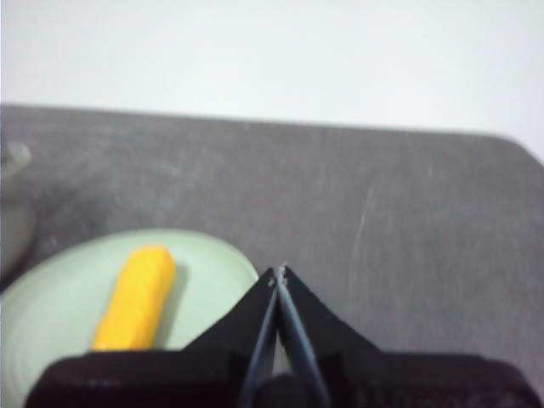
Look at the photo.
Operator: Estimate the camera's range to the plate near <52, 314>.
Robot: about 31.0cm
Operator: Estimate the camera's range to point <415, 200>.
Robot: about 50.1cm
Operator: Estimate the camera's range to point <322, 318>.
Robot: about 9.4cm
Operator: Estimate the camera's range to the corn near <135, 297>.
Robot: about 28.4cm
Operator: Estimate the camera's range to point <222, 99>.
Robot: about 79.1cm
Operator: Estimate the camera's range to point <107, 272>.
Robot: about 35.4cm
